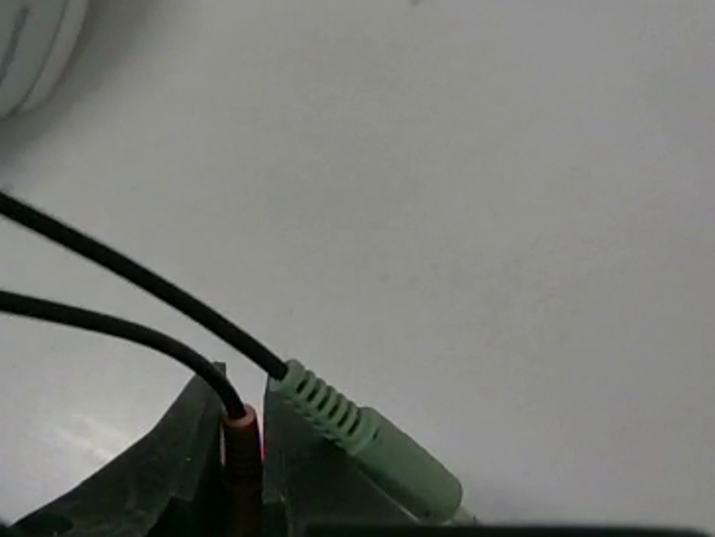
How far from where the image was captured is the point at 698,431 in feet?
0.86

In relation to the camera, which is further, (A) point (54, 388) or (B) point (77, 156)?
(B) point (77, 156)

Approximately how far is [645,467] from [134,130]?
9.68 inches

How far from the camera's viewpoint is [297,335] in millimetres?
294

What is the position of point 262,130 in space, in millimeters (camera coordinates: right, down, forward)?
(-41, -59, 330)

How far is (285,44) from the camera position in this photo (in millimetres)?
344

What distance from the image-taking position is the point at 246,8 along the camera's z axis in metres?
0.35

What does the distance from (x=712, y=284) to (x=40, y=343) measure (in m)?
0.26

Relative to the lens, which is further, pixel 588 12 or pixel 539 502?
pixel 588 12

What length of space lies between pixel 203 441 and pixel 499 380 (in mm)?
192

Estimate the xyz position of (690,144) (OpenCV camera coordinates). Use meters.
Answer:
(0.122, -0.045, 0.298)

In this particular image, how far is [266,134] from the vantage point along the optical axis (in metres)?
0.33

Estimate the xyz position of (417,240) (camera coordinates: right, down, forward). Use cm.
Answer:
(2.2, -1.0, 30.0)

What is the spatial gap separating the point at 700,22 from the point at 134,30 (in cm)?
24.5

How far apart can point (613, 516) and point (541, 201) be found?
0.375 ft

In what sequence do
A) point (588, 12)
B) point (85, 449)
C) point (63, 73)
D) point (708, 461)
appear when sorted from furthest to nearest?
point (63, 73)
point (588, 12)
point (85, 449)
point (708, 461)

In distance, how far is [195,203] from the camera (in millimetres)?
322

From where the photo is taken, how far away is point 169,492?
0.08 m

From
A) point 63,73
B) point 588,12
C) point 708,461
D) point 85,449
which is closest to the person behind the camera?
point 708,461

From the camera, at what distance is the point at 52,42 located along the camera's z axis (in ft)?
1.07

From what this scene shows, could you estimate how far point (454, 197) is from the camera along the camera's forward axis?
305 mm

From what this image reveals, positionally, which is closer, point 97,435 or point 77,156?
point 97,435

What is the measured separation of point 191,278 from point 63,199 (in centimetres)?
7.6
